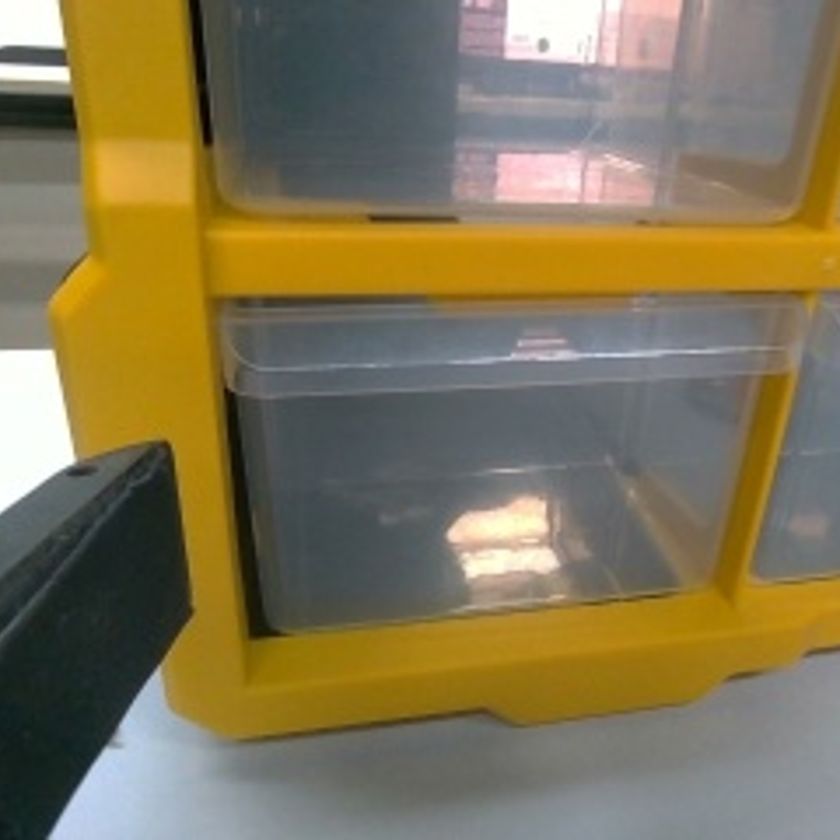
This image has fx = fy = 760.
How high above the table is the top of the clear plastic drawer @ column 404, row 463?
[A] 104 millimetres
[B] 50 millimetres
A
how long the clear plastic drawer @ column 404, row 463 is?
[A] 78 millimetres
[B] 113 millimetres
B
